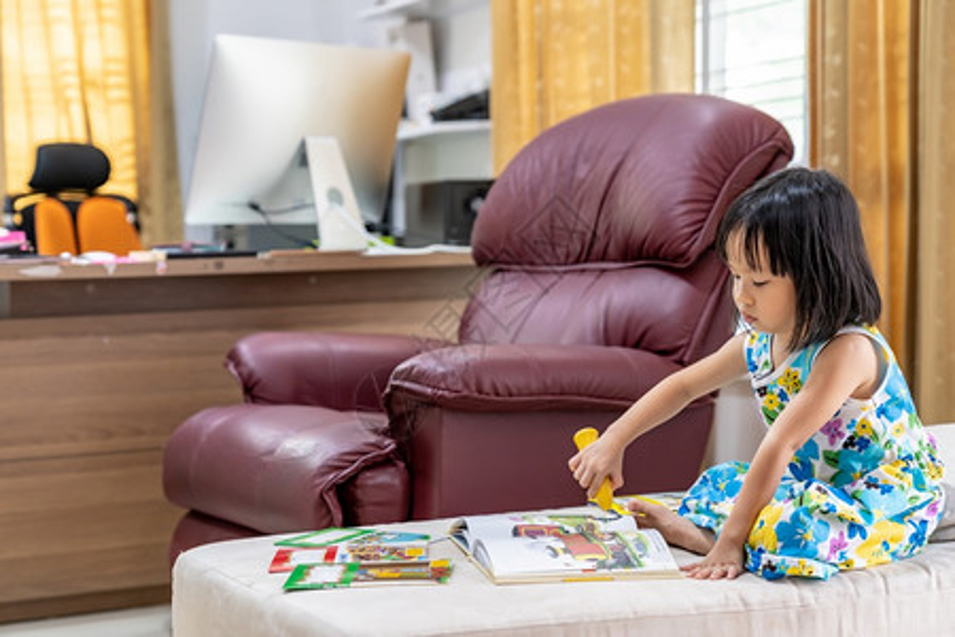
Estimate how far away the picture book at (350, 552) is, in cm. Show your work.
Opposite edges: (274, 554), (430, 539)
Actual size ≈ 19.8 cm
Apparent size = sqrt((430 - 274)^2 + (554 - 539)^2) = 157 px
Focal length ≈ 1340 px
Depth = focal length * actual size / apparent size = 1340 * 19.8 / 157 = 169.0 cm
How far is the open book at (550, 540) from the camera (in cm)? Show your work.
Opposite edges: (459, 549), (664, 539)
Actual size ≈ 25.1 cm
Apparent size = sqrt((664 - 459)^2 + (549 - 539)^2) = 205 px
Depth = focal length * actual size / apparent size = 1340 * 25.1 / 205 = 164.1 cm
